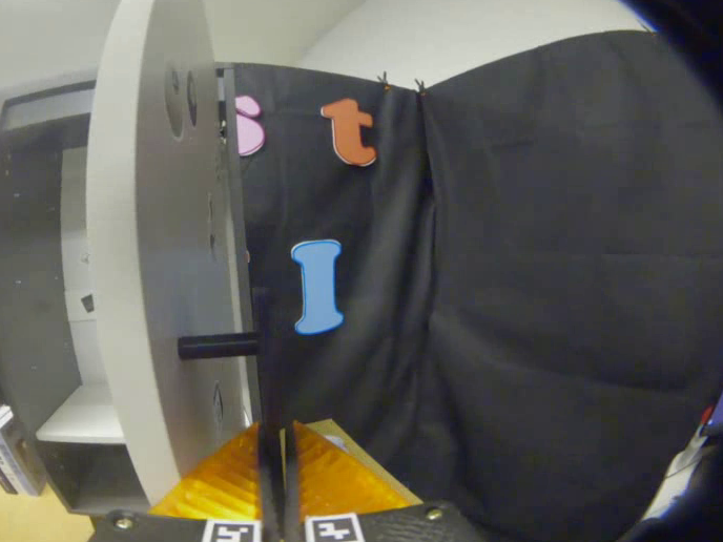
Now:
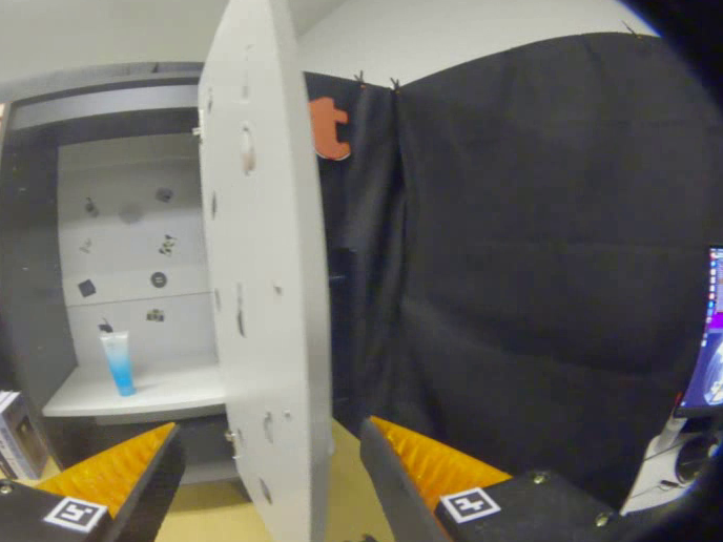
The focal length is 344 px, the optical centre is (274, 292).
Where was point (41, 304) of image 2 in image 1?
[38, 318]
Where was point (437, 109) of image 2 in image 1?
[464, 112]
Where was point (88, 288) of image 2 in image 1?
[90, 303]
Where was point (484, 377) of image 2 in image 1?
[515, 397]
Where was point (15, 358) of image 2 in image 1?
[5, 376]
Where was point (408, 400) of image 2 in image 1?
[433, 420]
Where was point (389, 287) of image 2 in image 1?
[415, 301]
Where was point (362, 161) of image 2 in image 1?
[388, 167]
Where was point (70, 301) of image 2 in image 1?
[73, 316]
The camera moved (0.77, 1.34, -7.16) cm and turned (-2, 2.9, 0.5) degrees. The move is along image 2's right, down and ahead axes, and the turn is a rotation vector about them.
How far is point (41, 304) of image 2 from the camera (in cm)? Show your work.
In image 1: (38, 318)
Lens distortion: too large to triangulate
Depth by eye ≈ 56.9 cm
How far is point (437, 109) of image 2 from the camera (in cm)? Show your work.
In image 1: (464, 112)
Lens distortion: too large to triangulate
Depth by eye ≈ 91.9 cm
